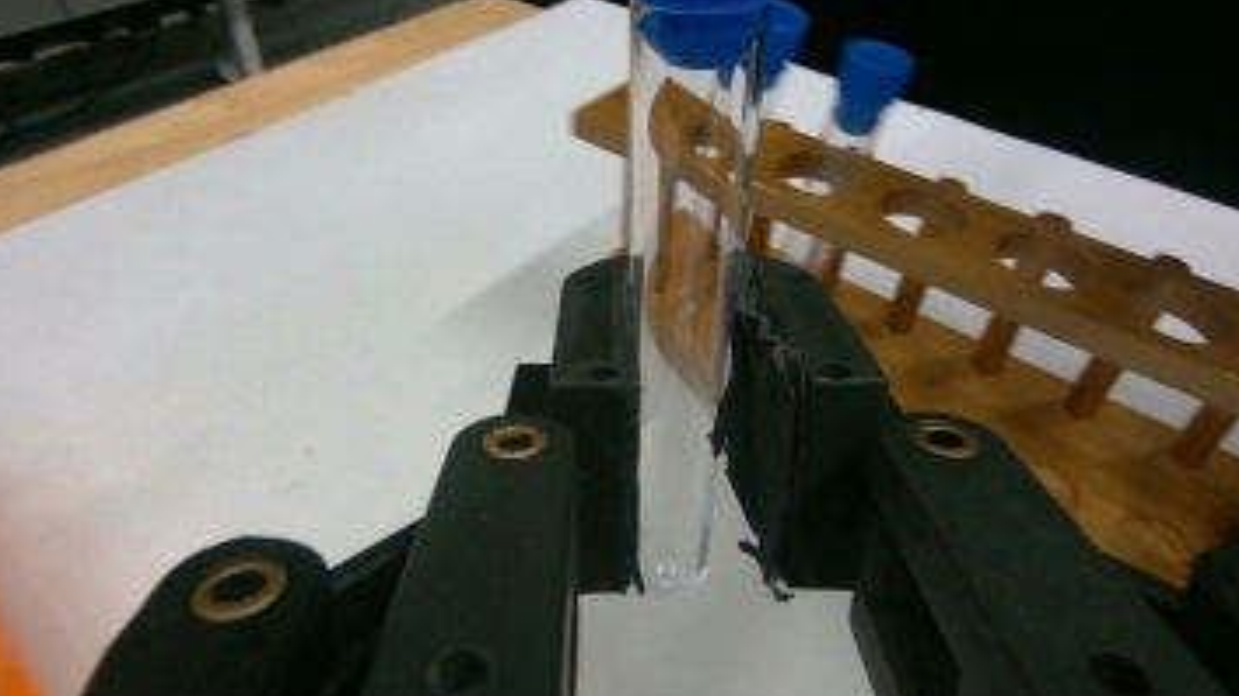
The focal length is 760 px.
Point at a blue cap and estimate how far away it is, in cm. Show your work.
Location: (876, 64)
Opposite edges: (867, 130), (879, 44)
Apparent size = √((879 − 867)² + (130 − 44)²) = 87 px
Real size ≈ 2.1 cm
Depth = focal length × real size ÷ apparent size = 760 × 2.1 ÷ 87 = 18.3 cm
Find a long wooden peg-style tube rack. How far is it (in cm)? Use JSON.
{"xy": [1160, 494], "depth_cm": 22.0}
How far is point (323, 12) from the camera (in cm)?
206.0
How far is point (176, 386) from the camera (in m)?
0.26
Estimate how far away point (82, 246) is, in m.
0.32
